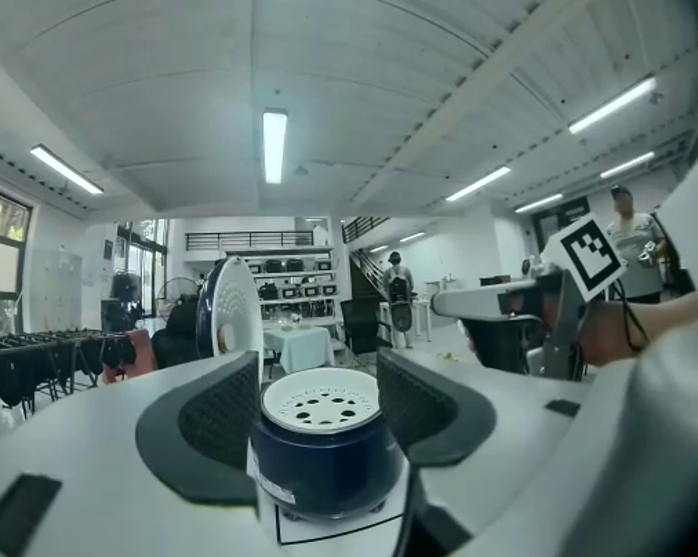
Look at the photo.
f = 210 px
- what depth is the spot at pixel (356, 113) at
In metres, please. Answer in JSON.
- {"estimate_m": 1.735}
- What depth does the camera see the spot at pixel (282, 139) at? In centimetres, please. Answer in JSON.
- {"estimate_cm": 153.2}
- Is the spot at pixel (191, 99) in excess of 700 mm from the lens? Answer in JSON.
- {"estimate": true}
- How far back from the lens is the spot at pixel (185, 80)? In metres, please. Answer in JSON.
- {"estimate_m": 0.882}
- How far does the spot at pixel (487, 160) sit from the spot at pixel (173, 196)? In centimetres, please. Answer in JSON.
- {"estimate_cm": 521.4}
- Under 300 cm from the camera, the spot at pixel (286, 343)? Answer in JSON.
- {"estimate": true}
